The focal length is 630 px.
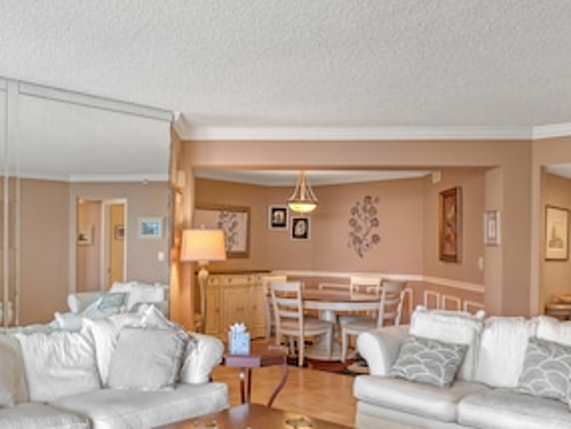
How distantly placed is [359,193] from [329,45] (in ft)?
18.9

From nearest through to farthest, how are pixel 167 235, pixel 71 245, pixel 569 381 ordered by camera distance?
pixel 569 381 → pixel 71 245 → pixel 167 235

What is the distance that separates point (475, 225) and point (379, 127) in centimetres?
163

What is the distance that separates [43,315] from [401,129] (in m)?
3.59

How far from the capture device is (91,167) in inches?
188

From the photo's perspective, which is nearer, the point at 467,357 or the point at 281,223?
the point at 467,357

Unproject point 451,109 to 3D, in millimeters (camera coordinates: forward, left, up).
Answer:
(5186, -1293, 818)

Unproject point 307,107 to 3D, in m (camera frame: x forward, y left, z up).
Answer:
(5.03, -0.16, 0.83)

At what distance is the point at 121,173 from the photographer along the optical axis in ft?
16.3

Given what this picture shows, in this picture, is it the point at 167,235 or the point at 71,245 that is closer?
the point at 71,245

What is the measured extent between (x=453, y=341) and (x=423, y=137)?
235 cm

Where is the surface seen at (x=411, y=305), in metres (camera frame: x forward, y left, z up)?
(8.11, -1.57, -1.16)

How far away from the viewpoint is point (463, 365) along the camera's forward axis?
14.2ft

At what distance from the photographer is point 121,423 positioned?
10.8 ft

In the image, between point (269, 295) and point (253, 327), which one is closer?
point (269, 295)

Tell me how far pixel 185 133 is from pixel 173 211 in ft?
2.57

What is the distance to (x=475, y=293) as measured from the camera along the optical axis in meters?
6.62

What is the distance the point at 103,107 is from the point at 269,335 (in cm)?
416

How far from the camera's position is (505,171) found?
605cm

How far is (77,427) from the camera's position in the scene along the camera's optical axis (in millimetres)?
3120

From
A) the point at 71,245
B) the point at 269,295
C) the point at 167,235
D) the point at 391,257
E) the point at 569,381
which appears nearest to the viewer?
the point at 569,381

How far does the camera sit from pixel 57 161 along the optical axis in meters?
4.50

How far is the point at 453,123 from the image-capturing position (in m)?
5.79
